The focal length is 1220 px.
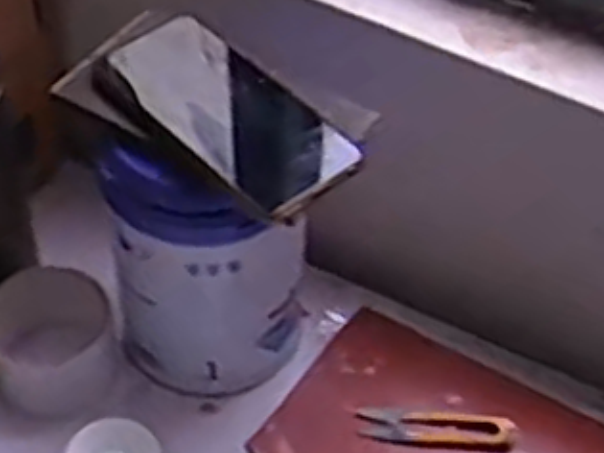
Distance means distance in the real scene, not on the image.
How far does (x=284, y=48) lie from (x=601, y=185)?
205 mm

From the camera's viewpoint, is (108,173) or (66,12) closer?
(108,173)

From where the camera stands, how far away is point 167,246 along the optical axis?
70.1 cm

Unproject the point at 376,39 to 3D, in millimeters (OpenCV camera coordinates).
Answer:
(45, -112, 736)

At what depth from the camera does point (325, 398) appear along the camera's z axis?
777 millimetres

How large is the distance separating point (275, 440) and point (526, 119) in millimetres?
245

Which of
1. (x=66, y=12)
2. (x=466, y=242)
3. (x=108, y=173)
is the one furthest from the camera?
(x=66, y=12)

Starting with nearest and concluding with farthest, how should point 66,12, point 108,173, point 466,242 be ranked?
1. point 108,173
2. point 466,242
3. point 66,12

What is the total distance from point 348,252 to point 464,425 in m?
0.149

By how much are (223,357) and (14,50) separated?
28.2 centimetres

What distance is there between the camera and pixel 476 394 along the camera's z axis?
0.769 meters

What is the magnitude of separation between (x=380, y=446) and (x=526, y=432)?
0.296 ft

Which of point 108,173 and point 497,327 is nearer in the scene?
point 108,173

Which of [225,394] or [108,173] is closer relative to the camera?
[108,173]

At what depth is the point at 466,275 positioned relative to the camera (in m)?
0.797

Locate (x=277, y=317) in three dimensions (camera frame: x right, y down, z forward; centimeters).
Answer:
(-1.6, 5.8, 77.1)

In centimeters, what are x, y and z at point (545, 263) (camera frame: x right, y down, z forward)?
(15.4, 2.4, 76.6)

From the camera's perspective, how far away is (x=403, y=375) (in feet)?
2.584

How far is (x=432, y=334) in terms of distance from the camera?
0.835m

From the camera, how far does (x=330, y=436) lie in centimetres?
75.4

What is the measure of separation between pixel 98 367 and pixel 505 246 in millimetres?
270

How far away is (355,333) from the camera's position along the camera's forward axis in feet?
2.660

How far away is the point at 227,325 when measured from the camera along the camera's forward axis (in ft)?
2.488
